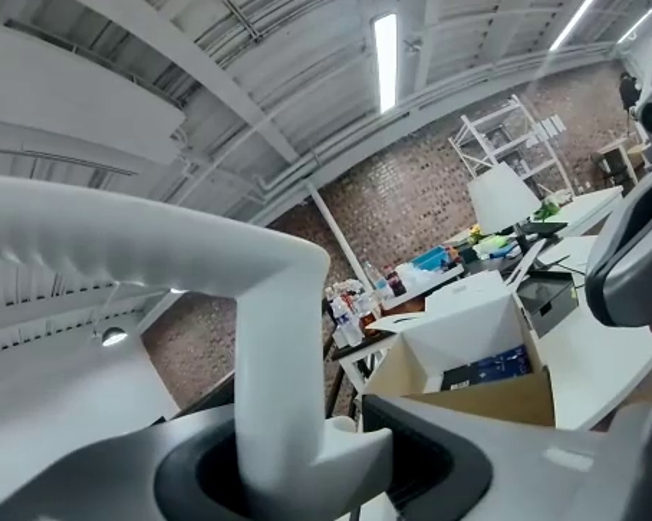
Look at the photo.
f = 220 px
Prompt: Which is closer to where the photo was taken from, the point at (132,307) or the point at (483,329)?
(A) the point at (483,329)
(B) the point at (132,307)
Response: (A)

Prompt: How far away does the point at (262,138) sit from the point where this was shot?
(A) 8 feet
(B) 5 feet
Response: (A)

Prompt: please estimate depth for the point at (339,99)
(A) 9 feet
(B) 5 feet
Response: (A)

Prompt: how far away is the point at (221,195) from the camera in this shot
(A) 10 feet
(B) 18 feet
Response: (A)

Prompt: Range to the point at (379,160)?
(A) 10 feet
(B) 3 feet
(C) 6 feet
Response: (A)

Prompt: Now find how far the point at (132,307) is from the point at (221,195).
(A) 54 feet
(B) 14 feet
(C) 27 feet
Response: (B)

